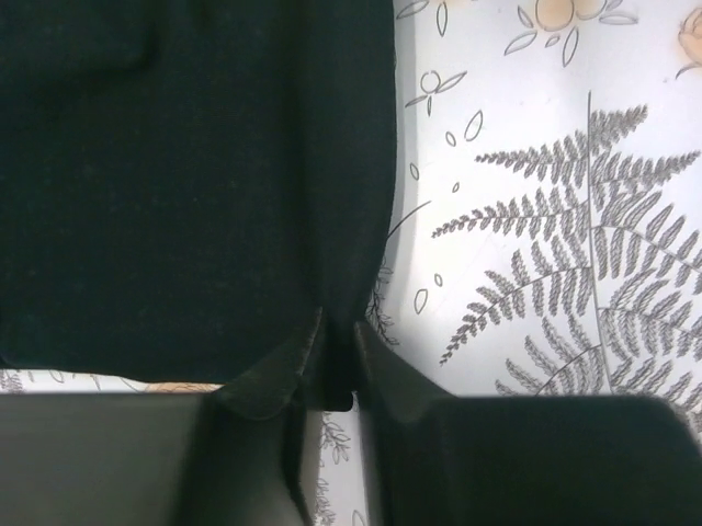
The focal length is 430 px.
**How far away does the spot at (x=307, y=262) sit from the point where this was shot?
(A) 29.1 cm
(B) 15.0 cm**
(B)

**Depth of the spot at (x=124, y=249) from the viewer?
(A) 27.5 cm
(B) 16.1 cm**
(B)

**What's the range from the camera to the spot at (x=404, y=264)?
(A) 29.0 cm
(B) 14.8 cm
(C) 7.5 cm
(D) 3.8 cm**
(B)

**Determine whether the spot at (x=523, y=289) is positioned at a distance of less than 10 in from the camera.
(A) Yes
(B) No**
(A)

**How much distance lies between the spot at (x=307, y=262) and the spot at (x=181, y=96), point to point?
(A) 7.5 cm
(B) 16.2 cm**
(A)

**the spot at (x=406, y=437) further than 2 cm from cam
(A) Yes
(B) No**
(A)

